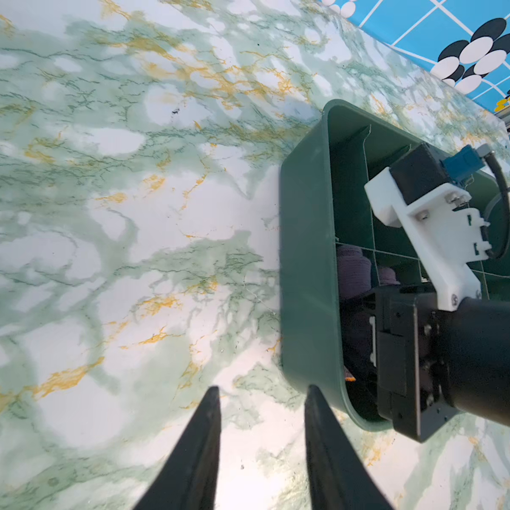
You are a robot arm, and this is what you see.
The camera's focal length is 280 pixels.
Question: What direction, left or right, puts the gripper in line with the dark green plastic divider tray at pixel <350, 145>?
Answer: Right.

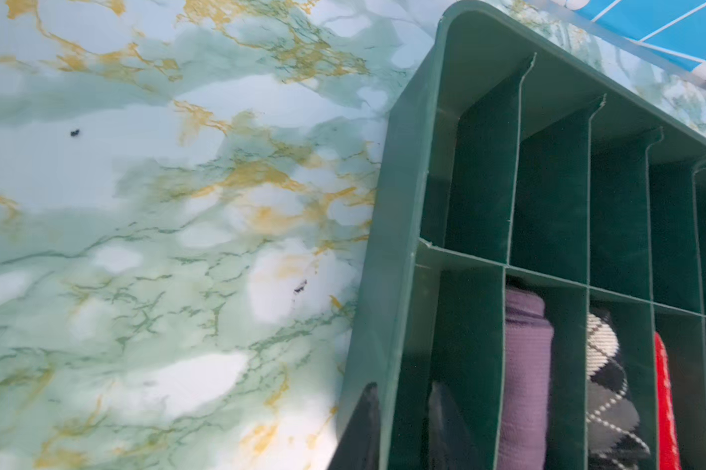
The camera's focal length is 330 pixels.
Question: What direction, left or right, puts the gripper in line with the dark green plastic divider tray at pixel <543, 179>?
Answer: Right.

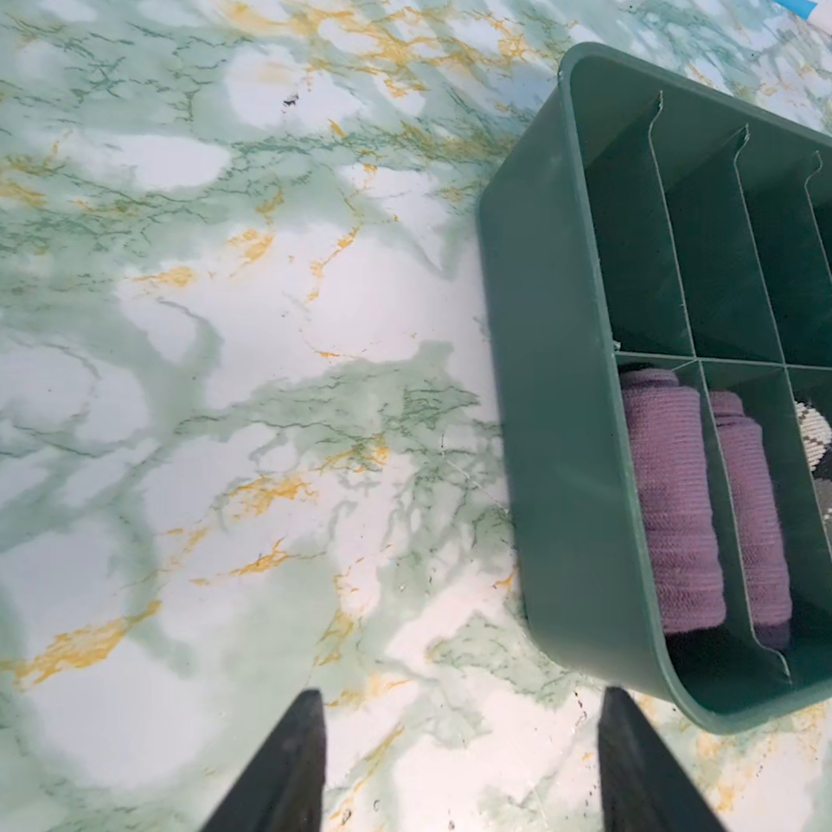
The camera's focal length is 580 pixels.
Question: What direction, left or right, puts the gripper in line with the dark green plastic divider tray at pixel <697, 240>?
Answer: Right.

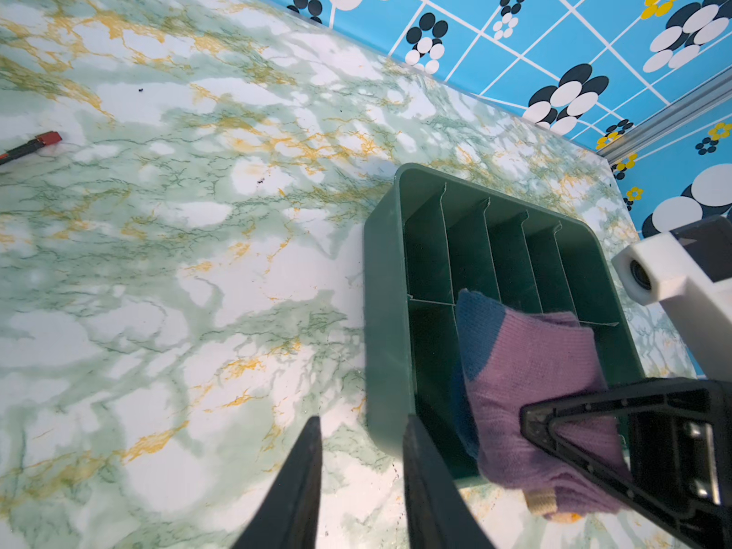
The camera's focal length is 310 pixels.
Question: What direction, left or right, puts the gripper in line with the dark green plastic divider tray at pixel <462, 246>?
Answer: Right.

